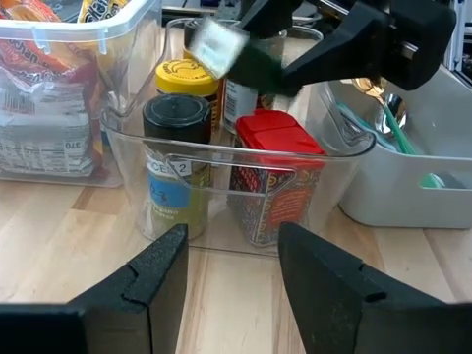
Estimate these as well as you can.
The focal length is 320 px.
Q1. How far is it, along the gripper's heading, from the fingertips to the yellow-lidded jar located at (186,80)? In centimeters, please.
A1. 14.7

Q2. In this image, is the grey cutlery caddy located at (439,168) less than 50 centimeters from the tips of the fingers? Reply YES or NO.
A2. YES.

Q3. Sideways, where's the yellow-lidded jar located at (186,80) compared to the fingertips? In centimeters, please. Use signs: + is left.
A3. +2.5

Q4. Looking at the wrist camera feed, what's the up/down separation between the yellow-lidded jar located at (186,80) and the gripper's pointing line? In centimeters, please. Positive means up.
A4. +4.5

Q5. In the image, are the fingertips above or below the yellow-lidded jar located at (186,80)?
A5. Below.

